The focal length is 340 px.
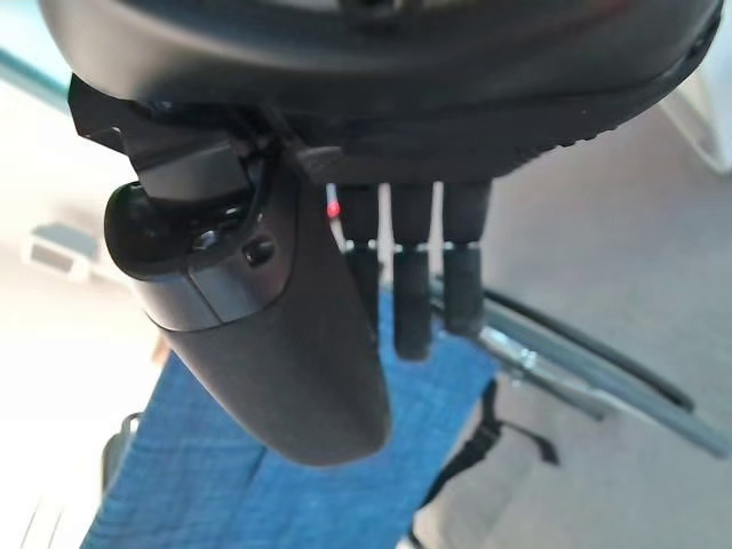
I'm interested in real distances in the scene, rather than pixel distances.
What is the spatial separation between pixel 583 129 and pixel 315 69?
4.7cm

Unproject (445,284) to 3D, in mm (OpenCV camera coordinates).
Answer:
(31, -1, 131)

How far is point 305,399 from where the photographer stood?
0.250ft

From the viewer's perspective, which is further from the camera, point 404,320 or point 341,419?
point 404,320

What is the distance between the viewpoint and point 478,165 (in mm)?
70

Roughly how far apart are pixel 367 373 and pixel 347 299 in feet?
0.07

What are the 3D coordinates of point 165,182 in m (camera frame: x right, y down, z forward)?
(-0.034, -0.018, 0.059)

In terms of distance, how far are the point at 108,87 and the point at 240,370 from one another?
0.170 feet

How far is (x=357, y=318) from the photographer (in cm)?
8.0

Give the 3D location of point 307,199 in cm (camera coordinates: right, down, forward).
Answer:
(-1.1, -1.7, 6.5)

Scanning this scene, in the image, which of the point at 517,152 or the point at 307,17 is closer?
the point at 307,17

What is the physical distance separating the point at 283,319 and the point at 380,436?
0.169 feet

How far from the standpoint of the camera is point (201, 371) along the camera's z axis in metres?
0.07

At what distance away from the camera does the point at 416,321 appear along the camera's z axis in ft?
0.41

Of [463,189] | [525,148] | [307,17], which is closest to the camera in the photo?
[307,17]

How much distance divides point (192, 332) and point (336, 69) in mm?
50

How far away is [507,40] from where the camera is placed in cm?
4.4

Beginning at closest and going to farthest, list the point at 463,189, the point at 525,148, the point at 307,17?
1. the point at 307,17
2. the point at 525,148
3. the point at 463,189

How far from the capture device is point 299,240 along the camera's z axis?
0.06 metres

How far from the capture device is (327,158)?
0.206 ft

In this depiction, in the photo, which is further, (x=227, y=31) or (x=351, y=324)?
(x=351, y=324)

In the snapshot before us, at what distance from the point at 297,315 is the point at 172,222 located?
1.12 inches

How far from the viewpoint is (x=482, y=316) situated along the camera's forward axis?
0.430 feet
